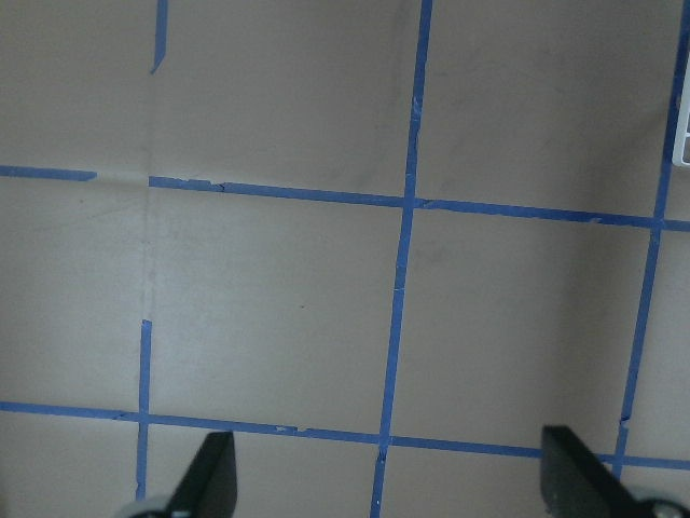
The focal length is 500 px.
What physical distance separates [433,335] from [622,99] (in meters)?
0.283

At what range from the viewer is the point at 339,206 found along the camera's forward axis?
19.02 inches

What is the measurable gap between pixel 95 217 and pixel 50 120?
10.0 cm

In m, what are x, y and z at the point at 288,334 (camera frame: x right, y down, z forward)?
(-0.058, 0.073, 0.502)

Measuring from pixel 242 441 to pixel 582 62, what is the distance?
49.7 centimetres

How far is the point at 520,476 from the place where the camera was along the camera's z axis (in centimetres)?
51.9

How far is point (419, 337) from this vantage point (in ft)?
1.640

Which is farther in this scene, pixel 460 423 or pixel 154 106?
pixel 460 423

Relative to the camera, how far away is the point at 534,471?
1.700ft

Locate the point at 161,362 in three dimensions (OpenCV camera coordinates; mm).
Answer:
(-188, 102, 508)

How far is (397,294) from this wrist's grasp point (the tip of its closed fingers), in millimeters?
337

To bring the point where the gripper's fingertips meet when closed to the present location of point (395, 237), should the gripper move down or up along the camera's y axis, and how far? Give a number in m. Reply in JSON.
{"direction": "up", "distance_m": 0.080}

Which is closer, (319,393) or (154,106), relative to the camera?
(154,106)

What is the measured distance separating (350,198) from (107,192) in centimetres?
23.6

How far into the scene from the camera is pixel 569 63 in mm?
461

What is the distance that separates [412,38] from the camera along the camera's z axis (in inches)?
18.10

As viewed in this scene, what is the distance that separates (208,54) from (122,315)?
267mm

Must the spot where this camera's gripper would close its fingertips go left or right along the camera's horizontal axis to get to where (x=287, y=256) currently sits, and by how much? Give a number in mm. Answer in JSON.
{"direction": "left", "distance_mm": 70}

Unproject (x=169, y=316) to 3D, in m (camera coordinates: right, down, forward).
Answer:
(-0.177, 0.056, 0.501)

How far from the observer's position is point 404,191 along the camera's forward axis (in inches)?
18.90

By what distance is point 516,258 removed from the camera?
1.597 feet

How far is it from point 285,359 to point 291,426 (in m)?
0.072

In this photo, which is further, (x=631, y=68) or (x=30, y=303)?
(x=30, y=303)

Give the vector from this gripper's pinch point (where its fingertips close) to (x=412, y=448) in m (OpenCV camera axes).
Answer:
(0.056, 0.135, 0.356)

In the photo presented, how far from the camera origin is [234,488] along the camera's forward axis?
14.6 cm
